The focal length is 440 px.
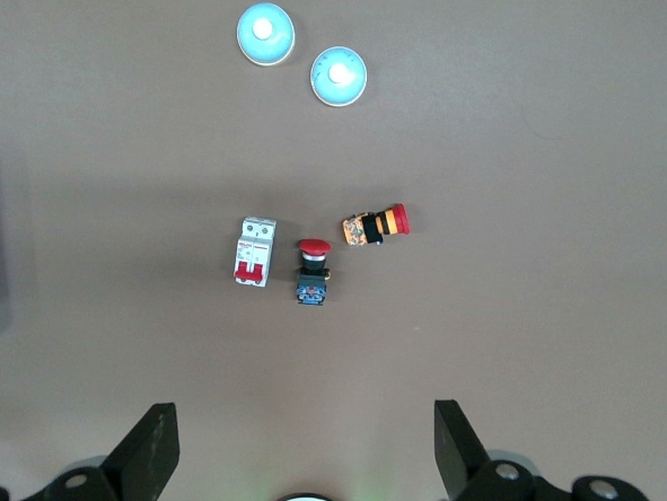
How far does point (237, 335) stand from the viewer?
59.0cm

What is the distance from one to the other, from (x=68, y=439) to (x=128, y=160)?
0.426m

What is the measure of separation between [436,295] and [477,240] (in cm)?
8.8

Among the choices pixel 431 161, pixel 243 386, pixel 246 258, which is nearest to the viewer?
pixel 246 258

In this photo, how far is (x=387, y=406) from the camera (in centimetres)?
61.7

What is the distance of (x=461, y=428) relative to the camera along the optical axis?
0.126 m

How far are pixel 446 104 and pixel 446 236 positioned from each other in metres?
0.159

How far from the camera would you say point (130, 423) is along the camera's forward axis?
0.628m

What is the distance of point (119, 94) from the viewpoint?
0.508 metres

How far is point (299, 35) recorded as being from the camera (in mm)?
493

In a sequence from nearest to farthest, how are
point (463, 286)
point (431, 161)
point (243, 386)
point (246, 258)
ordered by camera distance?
point (246, 258)
point (431, 161)
point (463, 286)
point (243, 386)

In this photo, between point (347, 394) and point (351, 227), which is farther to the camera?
point (347, 394)

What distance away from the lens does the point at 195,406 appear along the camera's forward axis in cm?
62.0

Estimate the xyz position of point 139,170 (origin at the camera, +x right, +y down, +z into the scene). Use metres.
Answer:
(-0.237, -0.097, 0.532)

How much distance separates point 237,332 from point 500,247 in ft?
1.187

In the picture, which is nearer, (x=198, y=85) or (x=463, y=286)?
(x=198, y=85)

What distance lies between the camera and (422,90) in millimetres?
506

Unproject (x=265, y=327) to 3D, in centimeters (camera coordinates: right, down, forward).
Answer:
(-9.1, 10.4, 58.6)

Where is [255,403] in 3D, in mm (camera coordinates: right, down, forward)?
(-110, 217, 618)

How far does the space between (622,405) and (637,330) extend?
0.118 meters

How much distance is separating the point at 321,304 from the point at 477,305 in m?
0.208

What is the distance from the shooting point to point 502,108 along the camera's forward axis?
1.673ft

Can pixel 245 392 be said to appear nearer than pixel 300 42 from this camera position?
No
